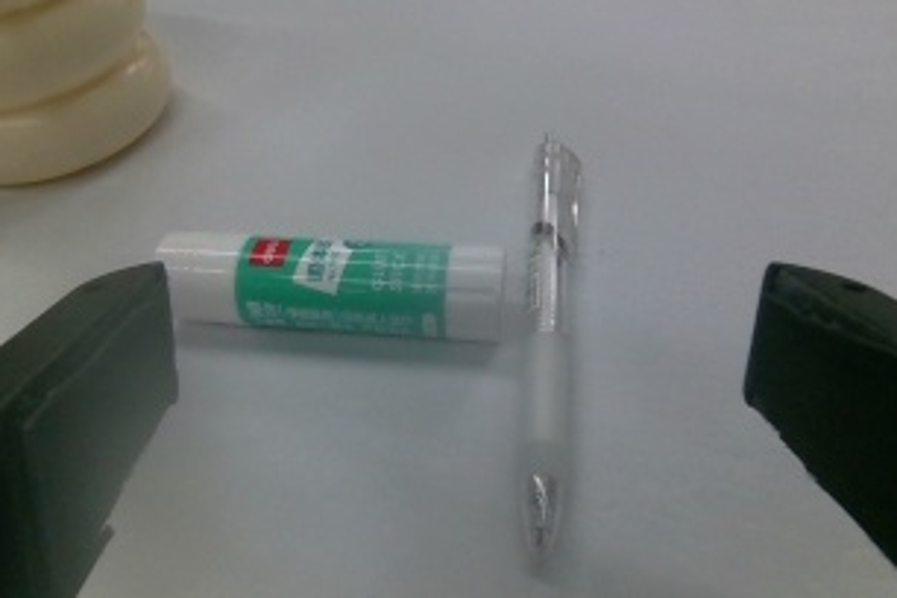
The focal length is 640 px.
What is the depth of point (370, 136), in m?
0.252
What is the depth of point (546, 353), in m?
0.165
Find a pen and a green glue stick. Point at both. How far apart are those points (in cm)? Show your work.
Pen: at (546, 432), depth ≈ 14.9 cm
Green glue stick: at (391, 288), depth ≈ 16.3 cm
Difference in the image plane ≈ 4.9 cm
Depth difference = 16.3 - 14.9 = 1.4 cm
Straight-line distance = √(difference in the image plane² + depth difference²) = √(4.9² + 1.4²) = 5.1 cm
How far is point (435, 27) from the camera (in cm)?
31.8
